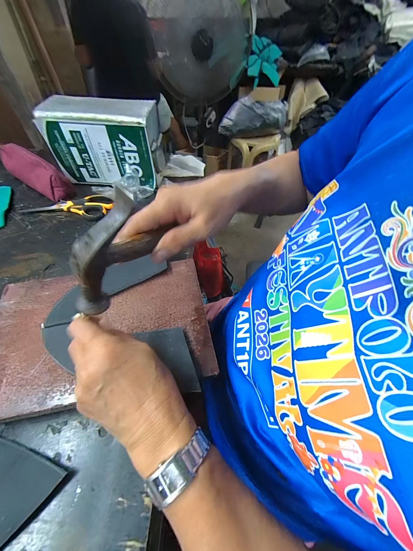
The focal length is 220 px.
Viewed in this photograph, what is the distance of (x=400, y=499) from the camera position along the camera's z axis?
4.12 inches

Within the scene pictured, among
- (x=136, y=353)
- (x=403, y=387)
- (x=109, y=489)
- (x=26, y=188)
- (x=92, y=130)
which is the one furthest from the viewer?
(x=26, y=188)

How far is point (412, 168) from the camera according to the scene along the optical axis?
0.143m

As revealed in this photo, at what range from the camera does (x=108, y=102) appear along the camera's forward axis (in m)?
0.455

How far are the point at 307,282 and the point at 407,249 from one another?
0.218 ft

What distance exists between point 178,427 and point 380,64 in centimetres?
201.8

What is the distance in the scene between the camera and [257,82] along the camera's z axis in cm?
130.3

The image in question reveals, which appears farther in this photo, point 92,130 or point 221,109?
point 221,109

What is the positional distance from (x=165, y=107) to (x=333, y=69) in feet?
3.546

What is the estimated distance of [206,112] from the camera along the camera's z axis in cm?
125.5

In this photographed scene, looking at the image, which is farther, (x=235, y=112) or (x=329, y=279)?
(x=235, y=112)

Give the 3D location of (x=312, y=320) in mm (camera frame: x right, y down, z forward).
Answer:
(82, 35, 169)

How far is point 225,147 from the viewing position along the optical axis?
1825mm

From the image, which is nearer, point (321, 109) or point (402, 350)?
point (402, 350)

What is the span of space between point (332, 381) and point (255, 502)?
12.9cm

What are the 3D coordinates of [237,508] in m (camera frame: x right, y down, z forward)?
(0.024, 0.178, 0.166)

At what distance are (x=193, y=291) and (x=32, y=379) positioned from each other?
210 millimetres

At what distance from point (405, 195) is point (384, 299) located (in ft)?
0.232

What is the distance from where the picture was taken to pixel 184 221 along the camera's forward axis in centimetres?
21.9

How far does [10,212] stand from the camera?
1.576 ft

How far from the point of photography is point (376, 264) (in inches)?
5.72

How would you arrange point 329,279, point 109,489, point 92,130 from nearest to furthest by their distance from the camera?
1. point 329,279
2. point 109,489
3. point 92,130

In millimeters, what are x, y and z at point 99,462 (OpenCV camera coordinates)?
(-112, 197, 229)
